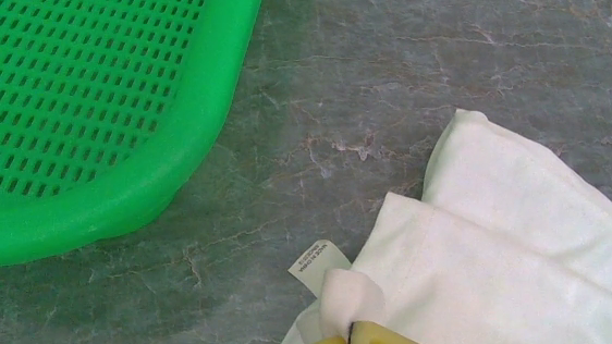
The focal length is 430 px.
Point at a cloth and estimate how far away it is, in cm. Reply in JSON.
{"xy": [514, 271], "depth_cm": 20.2}
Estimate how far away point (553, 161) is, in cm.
23.0
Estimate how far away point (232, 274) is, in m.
0.208
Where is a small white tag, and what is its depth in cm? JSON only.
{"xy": [322, 257], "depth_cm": 21.8}
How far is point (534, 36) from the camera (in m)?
0.310
